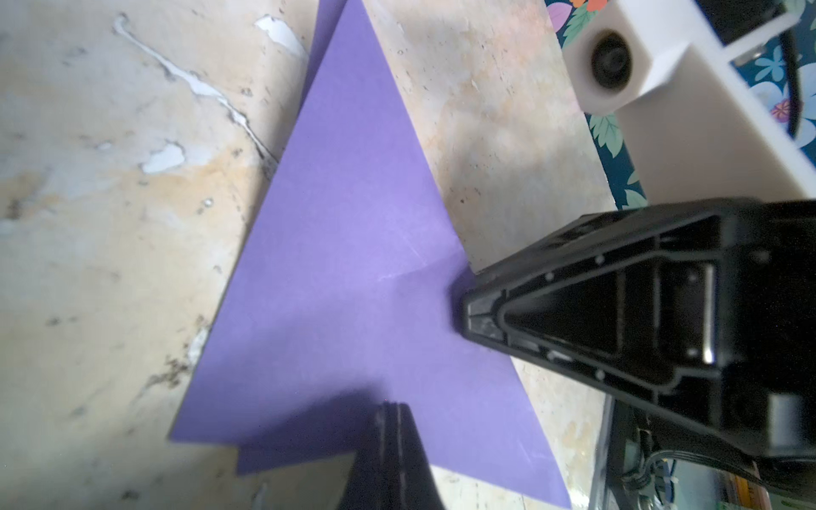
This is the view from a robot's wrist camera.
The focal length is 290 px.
- Which way, up or down in its own camera frame, should the end effector shift to point directly at the paper located at (354, 265)?
[A] down
[B] up
- B
- Ignoring left-right and up-down, how far ahead of the fingers along the approach axis is the paper located at (354, 265)?
[A] 1 in
[B] 2 in
[C] 3 in
- A
